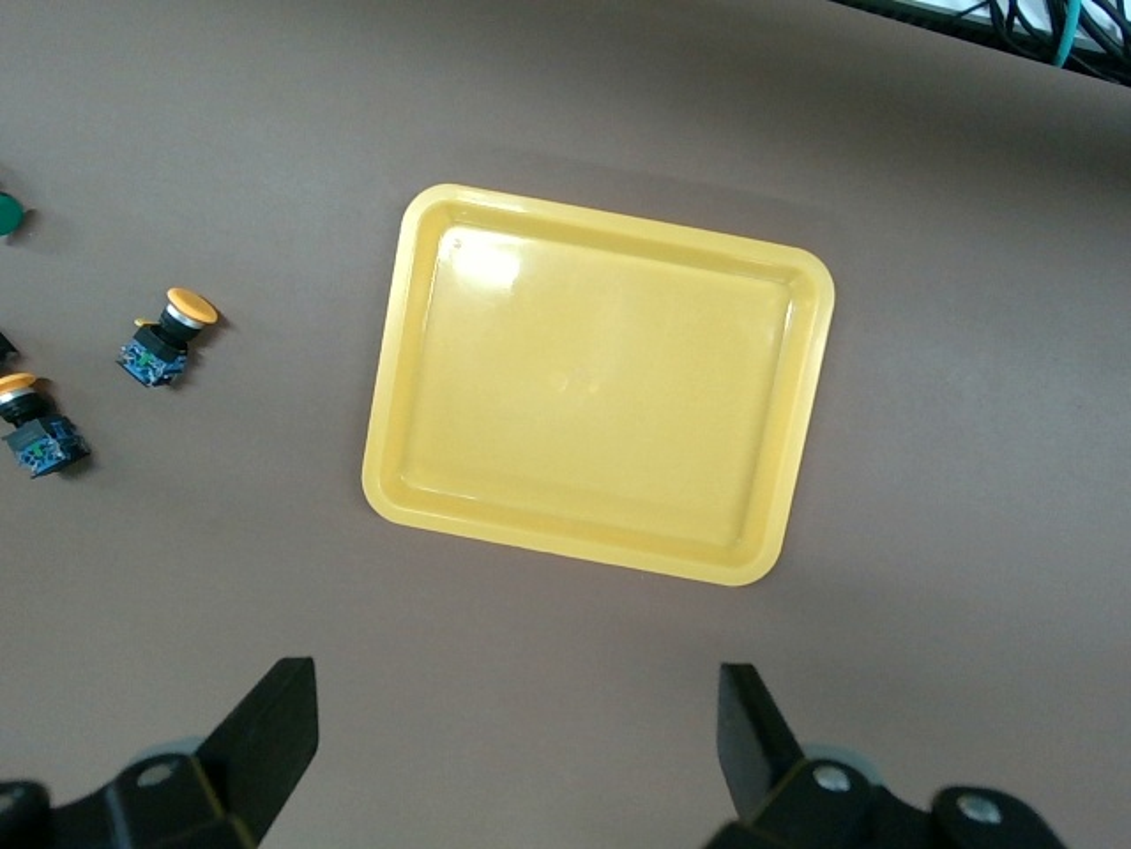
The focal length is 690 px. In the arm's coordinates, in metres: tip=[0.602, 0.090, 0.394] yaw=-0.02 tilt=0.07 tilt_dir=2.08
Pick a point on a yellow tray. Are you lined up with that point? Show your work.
Yellow tray: at (598, 375)
Spot straight below the gripper: (569, 472)
Offset right in the picture ≈ 0.024 m
Offset up in the picture ≈ 0.079 m
Picture right, in the arm's axes = (cos(yaw), sin(yaw)) = (cos(-0.02), sin(-0.02)) = (1.000, -0.020)
Picture up, in the arm's axes = (-sin(yaw), cos(yaw)) = (0.020, 1.000)
Move = offset right * picture right + offset up * picture up = 0.024 * (1.000, -0.020) + 0.079 * (0.020, 1.000) = (0.026, 0.079) m
Target = tip + move = (0.602, 0.090) + (0.026, 0.079) = (0.628, 0.169) m
Distance to move = sqrt(0.026^2 + 0.079^2) = 0.083 m
Lined up (within 0.02 m)? 0.083 >= 0.02, so no
